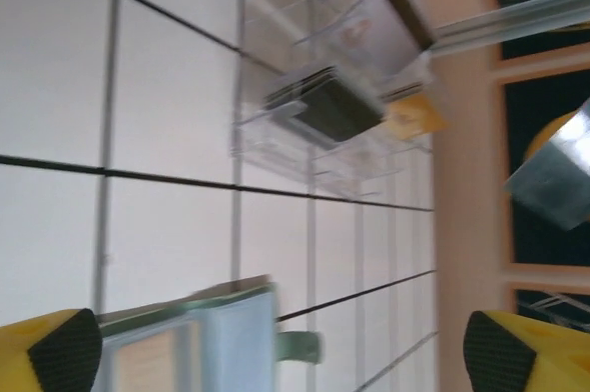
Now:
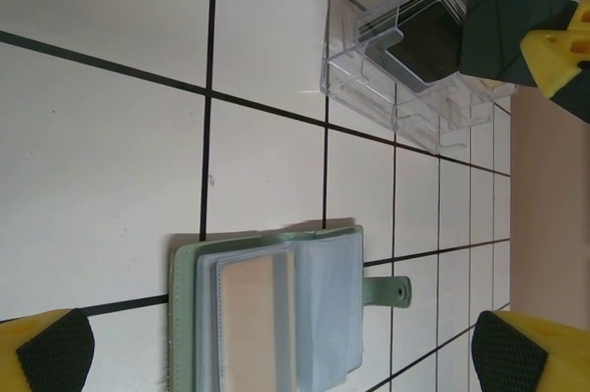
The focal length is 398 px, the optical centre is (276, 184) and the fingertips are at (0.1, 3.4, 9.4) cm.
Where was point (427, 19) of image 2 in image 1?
[326, 92]
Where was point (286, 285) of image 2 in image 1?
[190, 356]
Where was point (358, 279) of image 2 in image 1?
[269, 338]
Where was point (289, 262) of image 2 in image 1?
[195, 332]
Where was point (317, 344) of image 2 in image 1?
out of view
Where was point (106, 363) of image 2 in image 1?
out of view
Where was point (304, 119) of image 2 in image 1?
[210, 185]
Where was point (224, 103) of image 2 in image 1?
[122, 180]
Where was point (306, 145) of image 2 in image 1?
[213, 210]
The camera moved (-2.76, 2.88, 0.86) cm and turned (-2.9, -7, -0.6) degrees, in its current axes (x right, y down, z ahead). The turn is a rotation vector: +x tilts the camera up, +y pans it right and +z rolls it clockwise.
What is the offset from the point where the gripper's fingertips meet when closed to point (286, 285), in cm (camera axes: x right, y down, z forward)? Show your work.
Match in image 1: (190, 356)
Lens distortion: small
With the camera's turn undone = (190, 356) rotated by (2.9, 7, 0.6) degrees = (239, 329)
Shift in x = 239 - 286 = -47 px
Pixels from centre = 239 - 276 = -37 px
Depth = (focal length × move right - pixels from centre × move ahead) / shift = (398 × (-2.76) - (-37) × 0.86) / (-47) = (-1098.48 - (-31.82)) / (-47) = -1066.66 / (-47) = 22.7 cm
Right of the camera = (x - centre x) × depth / focal length = (286 - 276) × 22.7 / 398 = 0.6 cm
Down from the camera = (y - centre y) × depth / focal length = (285 - 184) × 22.7 / 398 = 5.8 cm
From the fingertips = (right, down, depth) - fingertips = (0.6, 5.8, 22.7) - (0.1, 3.4, 9.4) = (0.5, 2.4, 13.3) cm
Between the fingers? no
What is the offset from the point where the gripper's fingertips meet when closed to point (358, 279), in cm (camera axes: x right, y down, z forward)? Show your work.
Match in image 1: (269, 338)
Lens distortion: small
With the camera's turn undone = (269, 338) rotated by (2.9, 7, 0.6) degrees = (316, 316)
Shift in x = 316 - 358 = -42 px
Pixels from centre = 316 - 276 = 40 px
Depth = (focal length × move right - pixels from centre × move ahead) / shift = (398 × (-2.76) - 40 × 0.86) / (-42) = (-1098.48 - 34.4) / (-42) = -1132.88 / (-42) = 27.0 cm
Right of the camera = (x - centre x) × depth / focal length = (358 - 276) × 27.0 / 398 = 5.6 cm
Down from the camera = (y - centre y) × depth / focal length = (279 - 184) × 27.0 / 398 = 6.4 cm
From the fingertips = (right, down, depth) - fingertips = (5.6, 6.4, 27.0) - (0.1, 3.4, 9.4) = (5.5, 3.0, 17.6) cm
Between the fingers? no
